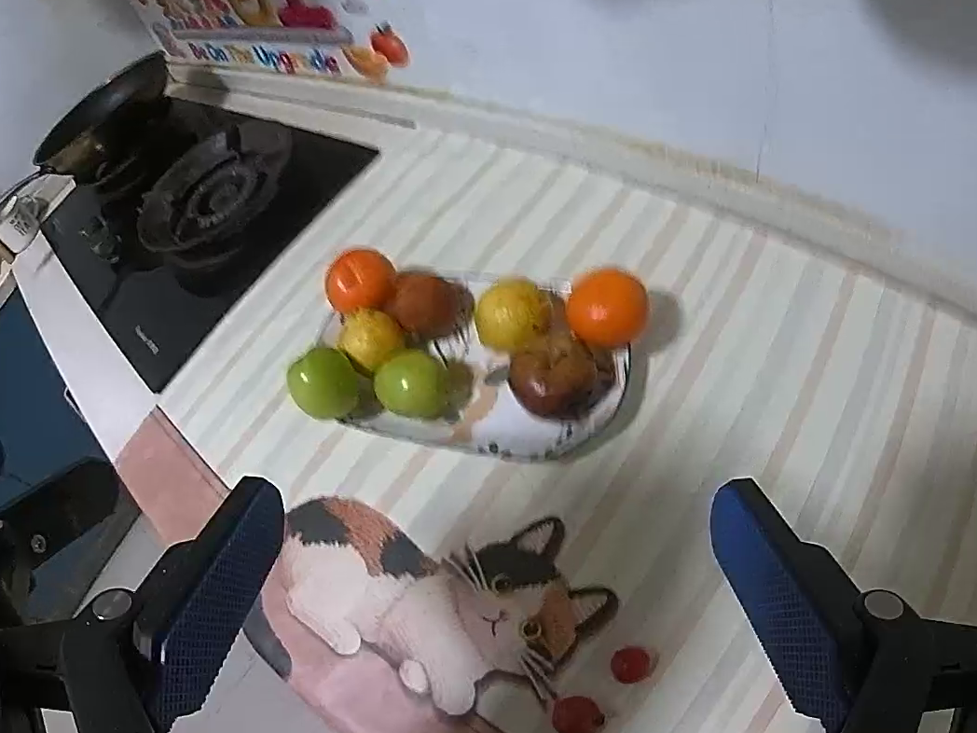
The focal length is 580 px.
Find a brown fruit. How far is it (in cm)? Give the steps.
Pixel: (423, 303)
Opposite edges: (394, 293), (461, 320)
Span in the image = sqrt((461 - 394)**2 + (320 - 293)**2) = 72 px
Physical span ~ 6.2 cm
Depth = focal length * physical span / span in the image = 580 * 6.2 / 72 = 49.9 cm
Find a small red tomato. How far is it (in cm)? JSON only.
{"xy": [573, 716], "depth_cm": 30.0}
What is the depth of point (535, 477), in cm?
42.4
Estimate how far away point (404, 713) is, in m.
0.339
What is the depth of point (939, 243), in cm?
38.1
